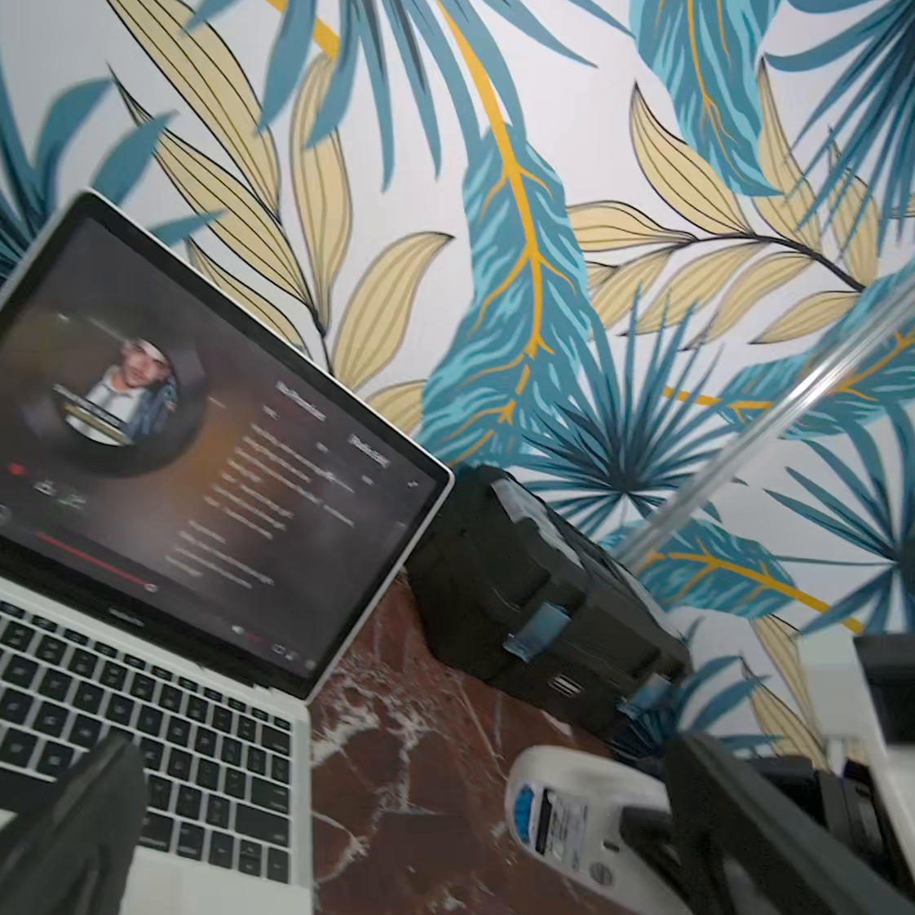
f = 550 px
Say whether the slim silver-grey laptop at (130, 533) is less than 10 centimetres from the pincer tips.
Answer: No.
